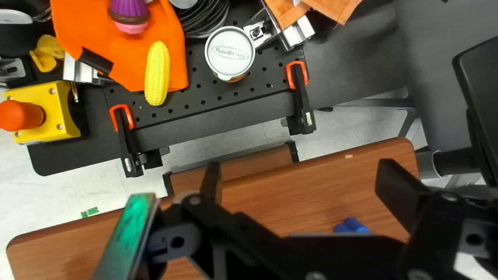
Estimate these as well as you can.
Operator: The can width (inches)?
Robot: The real-world width of the can is close to 2.6 inches.
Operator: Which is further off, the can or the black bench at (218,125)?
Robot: From the camera's viewpoint, the farther of the can and the black bench is the black bench.
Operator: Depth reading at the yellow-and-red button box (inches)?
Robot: The depth of the yellow-and-red button box is 15.5 inches.
